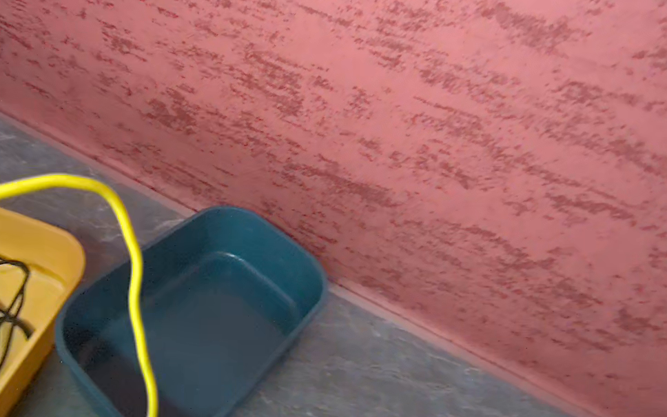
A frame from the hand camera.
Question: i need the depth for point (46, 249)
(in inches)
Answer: The camera is 16.6 in from point (46, 249).

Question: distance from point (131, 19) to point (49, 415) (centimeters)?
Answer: Roughly 38.5 cm in a straight line.

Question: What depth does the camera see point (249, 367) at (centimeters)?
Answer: About 45.2 cm from the camera.

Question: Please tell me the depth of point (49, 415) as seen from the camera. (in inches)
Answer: The depth is 14.2 in.

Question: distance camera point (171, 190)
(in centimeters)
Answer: Close to 60.6 cm.

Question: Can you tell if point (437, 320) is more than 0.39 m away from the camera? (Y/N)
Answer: Y.

